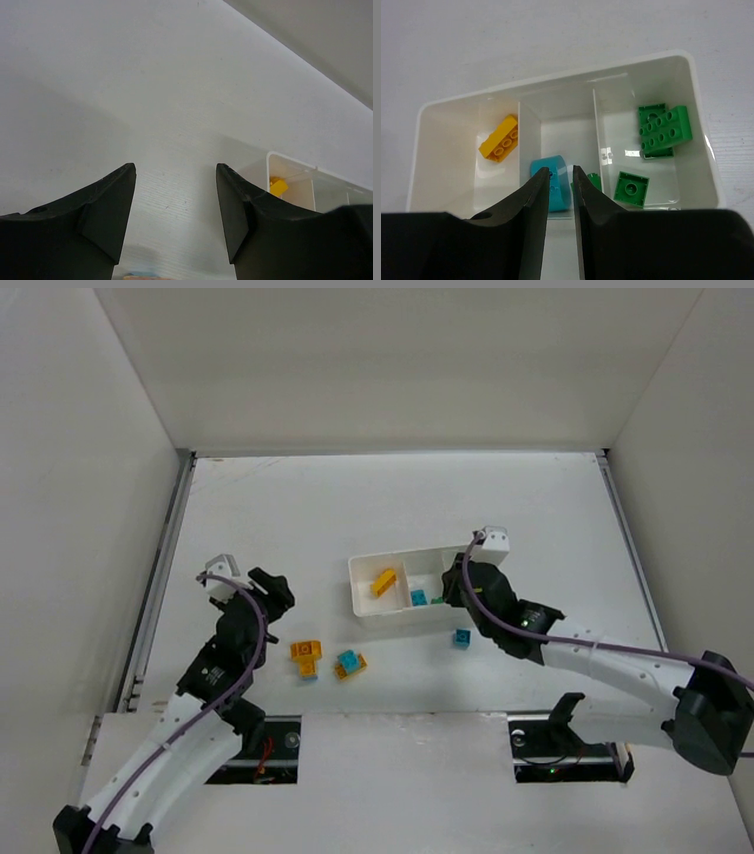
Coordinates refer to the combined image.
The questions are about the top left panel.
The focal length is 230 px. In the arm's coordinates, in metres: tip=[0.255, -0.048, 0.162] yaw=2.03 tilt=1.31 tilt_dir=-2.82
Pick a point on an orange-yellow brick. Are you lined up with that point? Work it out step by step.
Orange-yellow brick: pixel (278, 187)
Where the gripper would land if it went straight down: (127, 200)
Gap right in the image ≈ 0.228 m
Gap up in the image ≈ 0.027 m
Image right, in the arm's axes = (cos(yaw), sin(yaw)) = (cos(2.03), sin(2.03)) = (-0.443, 0.896)
Image up, in the arm's axes = (-sin(yaw), cos(yaw)) = (-0.896, -0.443)
Move = gap right * image right + gap up * image up = 0.228 * (-0.443, 0.896) + 0.027 * (-0.896, -0.443) = (-0.125, 0.192) m
Target = tip + move = (0.255, -0.048) + (-0.125, 0.192) = (0.130, 0.144) m
Distance to move = sqrt((-0.125)^2 + 0.192^2) = 0.229 m
Lined up (within 0.02 m)? 0.229 >= 0.02, so no
